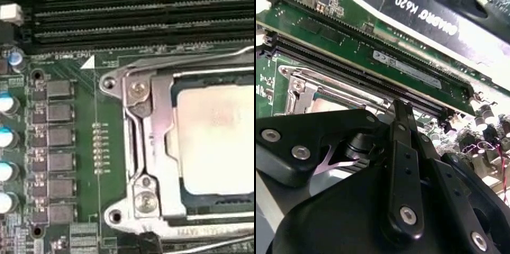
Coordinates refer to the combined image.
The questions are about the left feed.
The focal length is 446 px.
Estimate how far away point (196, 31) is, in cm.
19.5
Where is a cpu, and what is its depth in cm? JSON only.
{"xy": [227, 138], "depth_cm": 17.7}
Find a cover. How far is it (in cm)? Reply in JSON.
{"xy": [141, 142], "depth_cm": 18.2}
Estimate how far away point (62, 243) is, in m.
0.178
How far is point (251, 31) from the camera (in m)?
0.194
